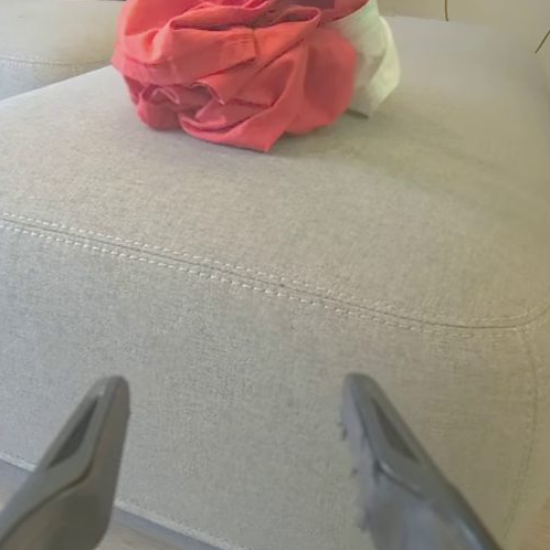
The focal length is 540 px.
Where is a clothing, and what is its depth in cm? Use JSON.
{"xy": [236, 64], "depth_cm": 34.4}
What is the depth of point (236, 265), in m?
0.307
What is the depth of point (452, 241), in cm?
30.7
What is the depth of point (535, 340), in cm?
28.7
